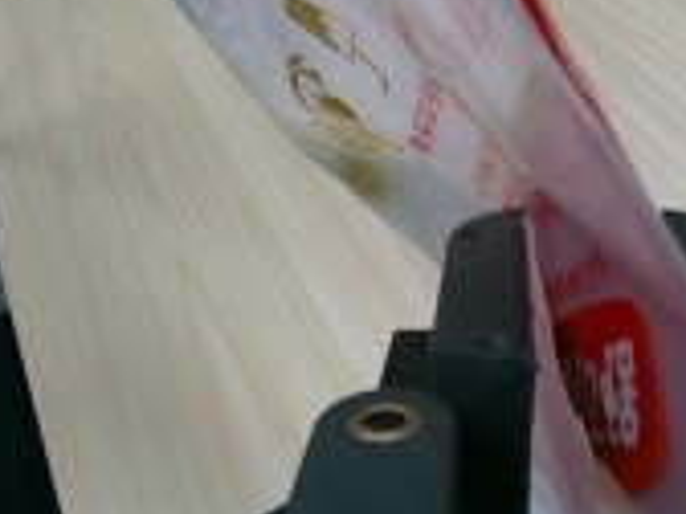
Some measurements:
closer to camera: the surface at x=385, y=475 or the surface at x=136, y=193? Answer: the surface at x=385, y=475
If I'm looking through this camera, how far away is the surface at x=357, y=450? Answer: 70mm
Judging by depth only, is the surface at x=128, y=230 nearer to the viewer than the surface at x=430, y=152? Answer: no
How much distance lies between the surface at x=230, y=312 and the surface at x=385, y=475, point to point? Answer: 294mm
What depth does the camera see the surface at x=193, y=193 at? Answer: 405mm
Roughly how far is the surface at x=430, y=152 from the surface at x=193, y=193 in the actual scene? Answer: 264mm
